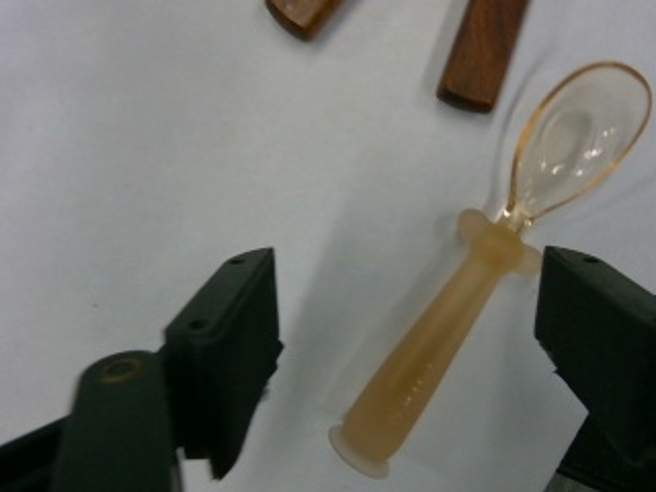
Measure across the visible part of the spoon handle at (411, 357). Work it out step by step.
Physical size ≈ 8.5 cm
Edge pixels: (340, 453), (507, 230)
Apparent size = √((507 − 340)² + (453 − 230)²) = 279 px
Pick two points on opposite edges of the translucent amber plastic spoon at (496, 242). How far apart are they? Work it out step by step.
Physical size ≈ 14.4 cm
Edge pixels: (339, 452), (628, 68)
Apparent size = √((628 − 339)² + (452 − 68)²) = 481 px
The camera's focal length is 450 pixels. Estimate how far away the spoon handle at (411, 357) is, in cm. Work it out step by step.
Depth = focal length × physical size / apparent size = 450 × 8.5 / 279 = 13.7 cm
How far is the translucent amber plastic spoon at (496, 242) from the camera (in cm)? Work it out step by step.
Depth = focal length × physical size / apparent size = 450 × 14.4 / 481 = 13.5 cm
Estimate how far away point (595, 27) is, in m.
0.127
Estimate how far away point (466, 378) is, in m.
0.138
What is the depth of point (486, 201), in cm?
13.2
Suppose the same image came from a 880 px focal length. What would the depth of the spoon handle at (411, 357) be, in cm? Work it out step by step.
Depth = focal length × physical size / apparent size = 880 × 8.5 / 279 = 26.8 cm
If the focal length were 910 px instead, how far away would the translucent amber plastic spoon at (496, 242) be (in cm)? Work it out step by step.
Depth = focal length × physical size / apparent size = 910 × 14.4 / 481 = 27.2 cm
